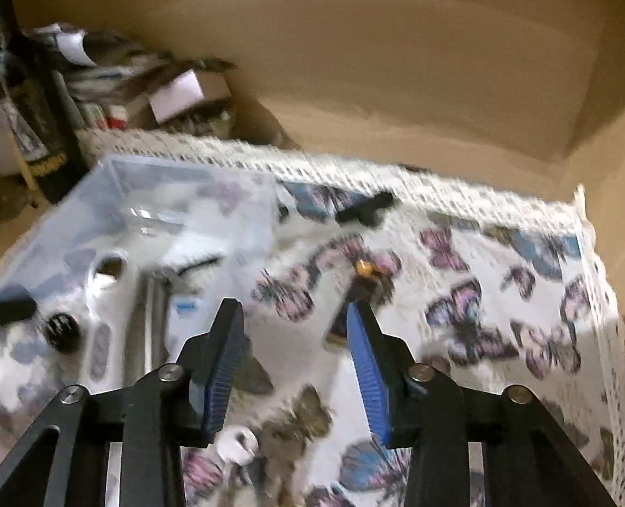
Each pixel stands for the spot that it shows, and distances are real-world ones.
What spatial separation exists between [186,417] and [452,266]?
0.844 feet

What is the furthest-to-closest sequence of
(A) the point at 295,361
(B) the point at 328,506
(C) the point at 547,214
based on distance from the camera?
(C) the point at 547,214, (A) the point at 295,361, (B) the point at 328,506

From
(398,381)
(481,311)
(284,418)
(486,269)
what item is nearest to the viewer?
(398,381)

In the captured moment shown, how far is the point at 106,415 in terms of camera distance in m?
0.061

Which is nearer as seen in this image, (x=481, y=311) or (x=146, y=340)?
(x=146, y=340)

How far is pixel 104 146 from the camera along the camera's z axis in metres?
0.337

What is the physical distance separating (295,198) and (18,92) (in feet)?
1.070

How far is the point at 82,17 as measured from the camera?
12.28 inches

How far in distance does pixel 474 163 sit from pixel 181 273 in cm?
34.6

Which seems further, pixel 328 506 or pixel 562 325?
pixel 562 325

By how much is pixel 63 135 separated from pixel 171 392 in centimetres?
37.8

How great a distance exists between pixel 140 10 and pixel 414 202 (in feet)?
1.357

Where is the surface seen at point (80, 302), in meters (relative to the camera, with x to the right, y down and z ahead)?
(-0.195, 0.045, 0.234)

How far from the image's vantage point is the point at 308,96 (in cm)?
36.4

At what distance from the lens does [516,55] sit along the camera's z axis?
25.9 cm

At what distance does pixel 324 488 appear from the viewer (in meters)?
0.162

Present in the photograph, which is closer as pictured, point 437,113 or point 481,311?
point 481,311

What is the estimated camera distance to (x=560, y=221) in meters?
0.285

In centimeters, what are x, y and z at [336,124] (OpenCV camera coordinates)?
(3.0, -15.4, 38.1)

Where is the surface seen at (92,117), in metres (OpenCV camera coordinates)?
(-0.261, -0.159, 0.314)

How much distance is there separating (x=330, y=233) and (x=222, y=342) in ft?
0.709

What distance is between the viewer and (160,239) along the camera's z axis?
0.285 meters

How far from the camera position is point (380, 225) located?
1.000ft
